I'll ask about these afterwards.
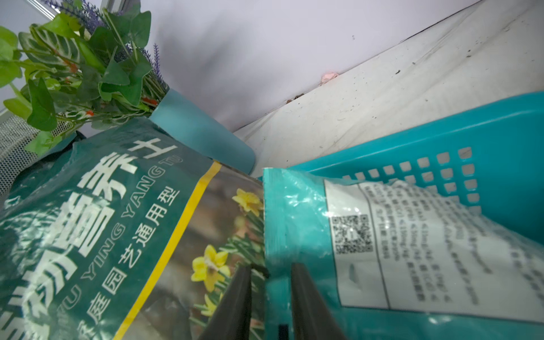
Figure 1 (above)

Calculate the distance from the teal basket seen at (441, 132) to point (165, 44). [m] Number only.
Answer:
0.56
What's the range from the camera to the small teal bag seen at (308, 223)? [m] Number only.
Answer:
0.10
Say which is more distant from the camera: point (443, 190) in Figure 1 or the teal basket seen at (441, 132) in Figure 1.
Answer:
point (443, 190) in Figure 1
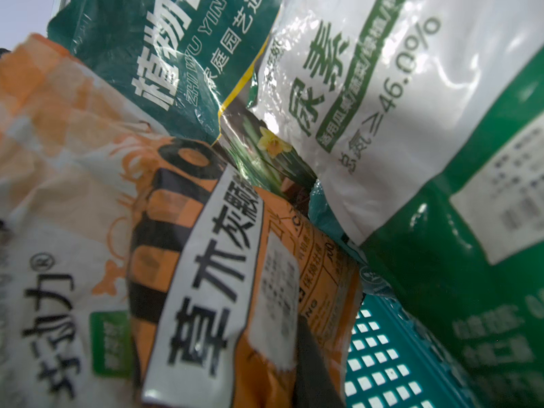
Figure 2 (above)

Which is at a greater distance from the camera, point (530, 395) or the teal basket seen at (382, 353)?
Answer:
teal basket seen at (382, 353)
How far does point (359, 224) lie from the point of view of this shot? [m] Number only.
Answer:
0.10
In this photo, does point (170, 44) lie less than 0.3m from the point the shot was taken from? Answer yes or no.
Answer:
yes
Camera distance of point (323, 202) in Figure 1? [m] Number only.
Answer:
0.10
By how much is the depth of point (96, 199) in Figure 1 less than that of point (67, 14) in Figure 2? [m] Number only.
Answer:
0.03
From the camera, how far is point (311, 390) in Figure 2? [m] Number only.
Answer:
0.06
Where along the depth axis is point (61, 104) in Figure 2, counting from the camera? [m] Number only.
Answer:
0.07
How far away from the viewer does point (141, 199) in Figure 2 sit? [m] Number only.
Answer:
0.07
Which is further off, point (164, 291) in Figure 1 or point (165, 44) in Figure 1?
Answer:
point (165, 44) in Figure 1
